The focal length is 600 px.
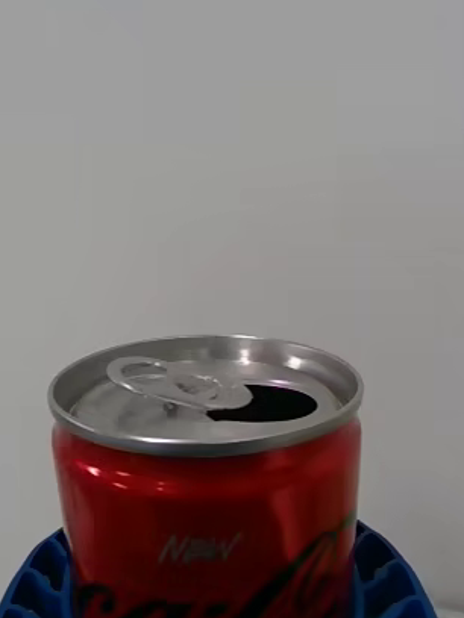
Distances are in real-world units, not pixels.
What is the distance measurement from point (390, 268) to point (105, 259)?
0.135 meters

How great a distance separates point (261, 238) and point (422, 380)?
0.088m

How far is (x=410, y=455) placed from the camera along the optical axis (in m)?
0.247

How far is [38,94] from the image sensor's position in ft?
0.936

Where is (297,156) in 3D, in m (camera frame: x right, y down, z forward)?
(0.026, -0.060, 0.241)

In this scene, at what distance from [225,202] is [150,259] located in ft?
0.155

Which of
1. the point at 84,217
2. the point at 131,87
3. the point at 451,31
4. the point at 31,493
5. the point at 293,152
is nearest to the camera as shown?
the point at 451,31

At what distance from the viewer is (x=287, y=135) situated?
241 mm

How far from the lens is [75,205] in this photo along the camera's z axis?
11.40 inches

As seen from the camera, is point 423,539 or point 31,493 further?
point 31,493

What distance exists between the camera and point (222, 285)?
267 millimetres

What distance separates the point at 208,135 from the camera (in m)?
0.254

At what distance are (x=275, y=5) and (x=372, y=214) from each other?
88mm

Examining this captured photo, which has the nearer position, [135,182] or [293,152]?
[293,152]

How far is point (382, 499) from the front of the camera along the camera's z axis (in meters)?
0.258

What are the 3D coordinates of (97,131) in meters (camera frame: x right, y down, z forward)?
(-0.062, -0.082, 0.278)

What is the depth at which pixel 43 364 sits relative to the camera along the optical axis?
31.6cm

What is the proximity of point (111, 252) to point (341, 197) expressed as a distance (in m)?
0.114

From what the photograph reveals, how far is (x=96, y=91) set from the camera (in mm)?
274

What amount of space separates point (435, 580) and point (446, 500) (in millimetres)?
44

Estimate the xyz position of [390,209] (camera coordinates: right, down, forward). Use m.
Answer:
(0.060, -0.038, 0.231)

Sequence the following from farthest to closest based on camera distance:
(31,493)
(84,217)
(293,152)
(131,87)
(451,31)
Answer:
(31,493) → (84,217) → (131,87) → (293,152) → (451,31)

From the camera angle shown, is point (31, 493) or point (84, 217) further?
point (31, 493)
